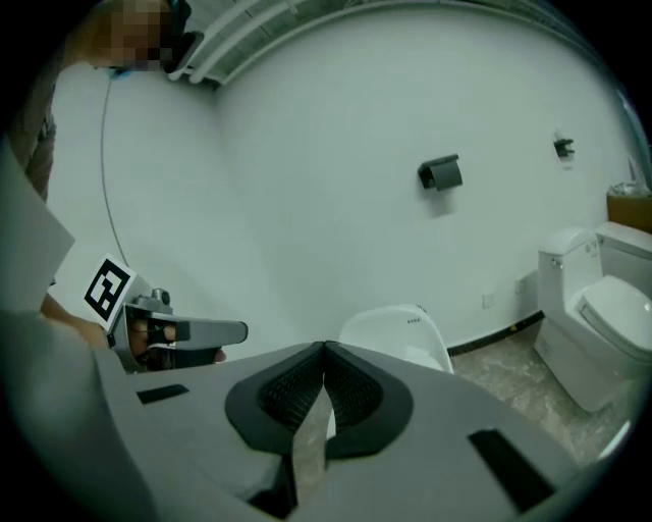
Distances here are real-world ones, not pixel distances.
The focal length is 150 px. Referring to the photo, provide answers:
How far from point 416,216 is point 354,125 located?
56.0cm

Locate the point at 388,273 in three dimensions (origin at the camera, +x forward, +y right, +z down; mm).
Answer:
(768, 324, 61)

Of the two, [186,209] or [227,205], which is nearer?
[186,209]

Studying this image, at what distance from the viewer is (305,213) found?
834mm

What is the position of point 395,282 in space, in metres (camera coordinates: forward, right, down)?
(0.766, 0.364, 0.110)

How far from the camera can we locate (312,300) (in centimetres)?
95.7

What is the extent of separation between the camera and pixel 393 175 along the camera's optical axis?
0.65 m

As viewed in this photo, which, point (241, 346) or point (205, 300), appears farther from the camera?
point (241, 346)

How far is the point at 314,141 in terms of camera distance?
712 millimetres

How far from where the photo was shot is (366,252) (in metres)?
0.78

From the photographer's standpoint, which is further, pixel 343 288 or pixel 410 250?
pixel 343 288

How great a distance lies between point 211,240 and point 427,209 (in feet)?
3.69

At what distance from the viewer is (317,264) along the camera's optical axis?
886 millimetres

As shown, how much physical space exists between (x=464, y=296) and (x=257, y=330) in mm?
1192

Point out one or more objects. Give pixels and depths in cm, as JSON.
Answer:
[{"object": "lid", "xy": [398, 335], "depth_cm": 51.4}]

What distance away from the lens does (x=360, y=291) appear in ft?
2.76

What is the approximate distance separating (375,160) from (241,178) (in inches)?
34.19

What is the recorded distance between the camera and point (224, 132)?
869mm
